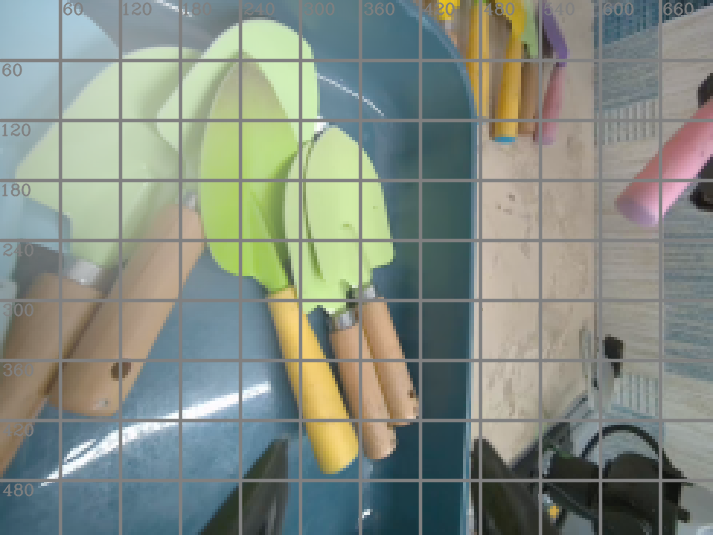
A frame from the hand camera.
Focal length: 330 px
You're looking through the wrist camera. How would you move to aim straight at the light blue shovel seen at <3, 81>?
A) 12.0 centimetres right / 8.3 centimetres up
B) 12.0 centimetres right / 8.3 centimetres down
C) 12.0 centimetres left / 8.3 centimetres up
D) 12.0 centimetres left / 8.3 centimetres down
C)
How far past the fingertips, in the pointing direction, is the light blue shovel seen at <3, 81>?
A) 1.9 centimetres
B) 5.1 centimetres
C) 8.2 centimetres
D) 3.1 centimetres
B)
